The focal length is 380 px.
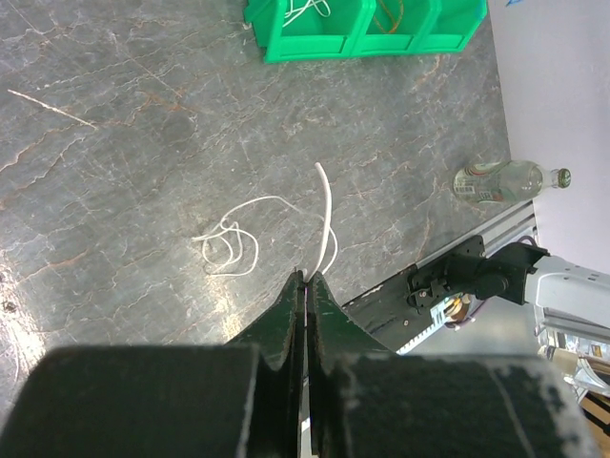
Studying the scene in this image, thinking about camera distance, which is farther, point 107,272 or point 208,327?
point 208,327

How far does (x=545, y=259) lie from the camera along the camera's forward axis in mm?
518

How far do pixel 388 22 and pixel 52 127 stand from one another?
1.474 ft

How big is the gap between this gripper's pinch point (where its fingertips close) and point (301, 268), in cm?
33.4

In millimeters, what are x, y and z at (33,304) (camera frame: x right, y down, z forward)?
(-246, 66, 328)

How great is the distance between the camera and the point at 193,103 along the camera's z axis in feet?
1.305

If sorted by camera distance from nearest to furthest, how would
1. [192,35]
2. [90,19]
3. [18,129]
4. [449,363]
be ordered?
[449,363]
[18,129]
[90,19]
[192,35]

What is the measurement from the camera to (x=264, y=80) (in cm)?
44.2

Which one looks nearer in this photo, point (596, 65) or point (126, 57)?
point (126, 57)

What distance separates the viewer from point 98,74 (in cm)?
34.8

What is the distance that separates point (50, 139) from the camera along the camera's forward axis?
330mm

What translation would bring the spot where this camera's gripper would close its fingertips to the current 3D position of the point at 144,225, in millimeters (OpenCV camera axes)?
(-166, -24, 226)

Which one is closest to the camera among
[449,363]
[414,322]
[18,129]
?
[449,363]

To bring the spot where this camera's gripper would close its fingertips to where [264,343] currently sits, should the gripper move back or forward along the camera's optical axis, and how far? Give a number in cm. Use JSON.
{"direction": "back", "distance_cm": 7.0}

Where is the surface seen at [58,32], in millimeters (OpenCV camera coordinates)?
(-225, -175, 330)

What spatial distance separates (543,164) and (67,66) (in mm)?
804

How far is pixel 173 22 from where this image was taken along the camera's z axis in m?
0.383

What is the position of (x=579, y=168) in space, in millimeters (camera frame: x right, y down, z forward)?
(510, -117, 703)

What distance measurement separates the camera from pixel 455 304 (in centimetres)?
65.4

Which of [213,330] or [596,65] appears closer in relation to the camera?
[213,330]

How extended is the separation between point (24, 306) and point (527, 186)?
2.072 feet

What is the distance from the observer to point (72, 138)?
0.339 m

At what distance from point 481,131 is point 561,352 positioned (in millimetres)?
545

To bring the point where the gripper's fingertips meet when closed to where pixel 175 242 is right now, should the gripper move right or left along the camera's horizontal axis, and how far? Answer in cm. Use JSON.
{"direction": "left", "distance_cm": 14.0}

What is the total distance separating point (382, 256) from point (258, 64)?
0.313 meters

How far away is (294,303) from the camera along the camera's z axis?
4.24 inches

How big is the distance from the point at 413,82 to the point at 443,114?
0.084 m
